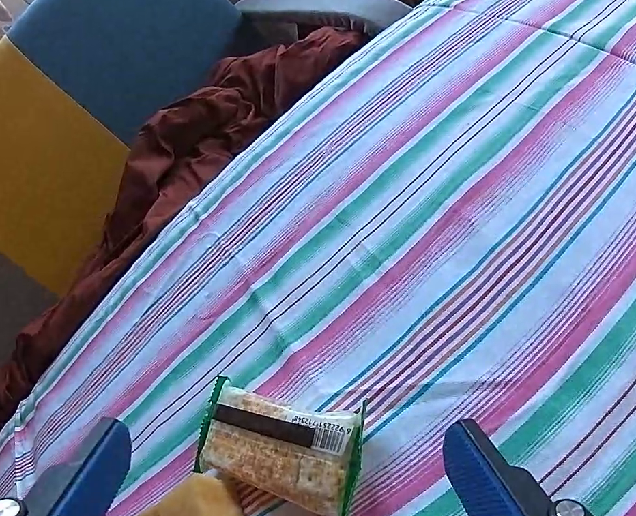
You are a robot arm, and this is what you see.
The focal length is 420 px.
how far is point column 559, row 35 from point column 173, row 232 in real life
The estimated distance from point column 559, row 35 to point column 173, row 232 is 0.392 m.
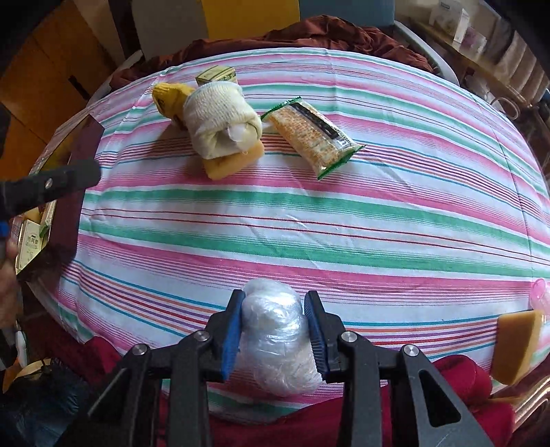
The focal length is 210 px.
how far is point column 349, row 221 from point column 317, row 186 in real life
The estimated distance from point column 349, row 221 to point column 317, row 186 is 0.043 m.
